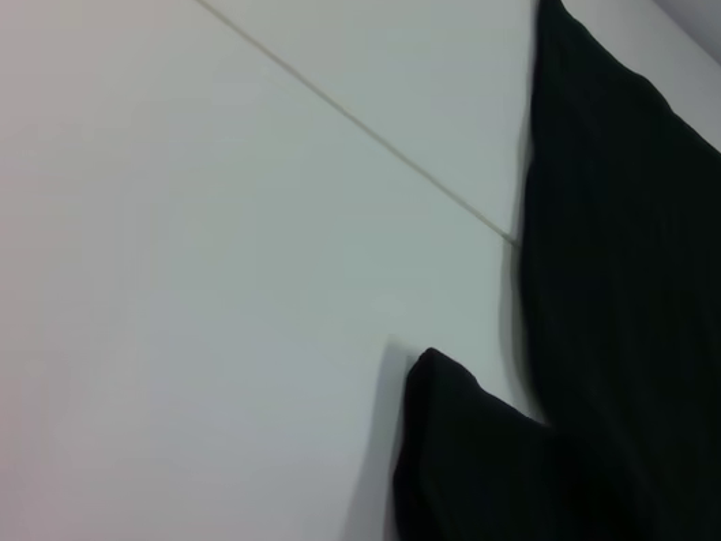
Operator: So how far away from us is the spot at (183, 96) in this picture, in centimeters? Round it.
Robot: The spot at (183, 96) sits 28 centimeters from the camera.
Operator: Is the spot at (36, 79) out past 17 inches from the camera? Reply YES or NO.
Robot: NO
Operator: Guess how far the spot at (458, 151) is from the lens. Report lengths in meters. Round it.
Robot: The distance between the lens and the spot at (458, 151) is 0.38 meters.
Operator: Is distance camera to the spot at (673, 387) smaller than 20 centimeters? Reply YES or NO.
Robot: NO
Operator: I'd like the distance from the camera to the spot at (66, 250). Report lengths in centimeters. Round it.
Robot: Seen from the camera, the spot at (66, 250) lies at a depth of 21 centimeters.
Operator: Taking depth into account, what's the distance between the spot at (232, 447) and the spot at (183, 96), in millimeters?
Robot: The distance from the spot at (232, 447) to the spot at (183, 96) is 126 millimeters.
